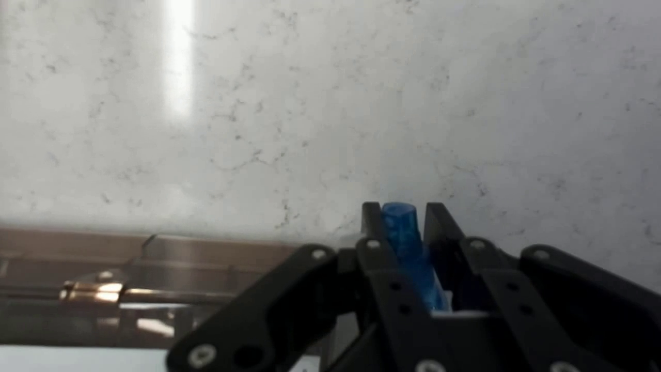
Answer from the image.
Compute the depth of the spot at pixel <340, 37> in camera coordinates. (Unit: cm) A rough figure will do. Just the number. 19
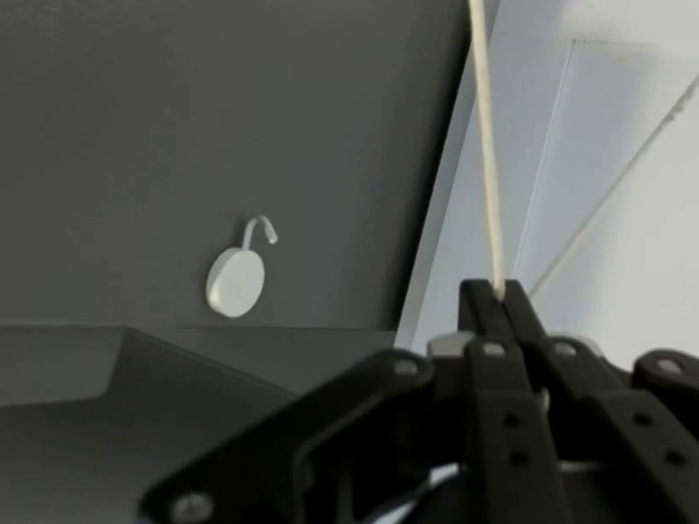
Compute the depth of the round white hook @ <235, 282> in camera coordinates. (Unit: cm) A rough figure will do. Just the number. 31
